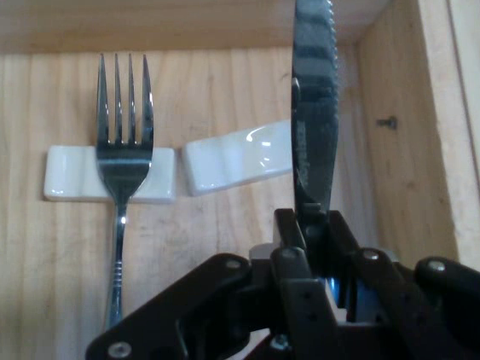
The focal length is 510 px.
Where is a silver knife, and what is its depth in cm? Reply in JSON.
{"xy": [315, 78], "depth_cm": 16.8}
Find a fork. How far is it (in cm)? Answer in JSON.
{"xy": [124, 169], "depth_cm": 29.4}
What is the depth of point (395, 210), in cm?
29.5
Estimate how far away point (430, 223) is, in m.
0.256
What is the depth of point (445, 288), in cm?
13.0
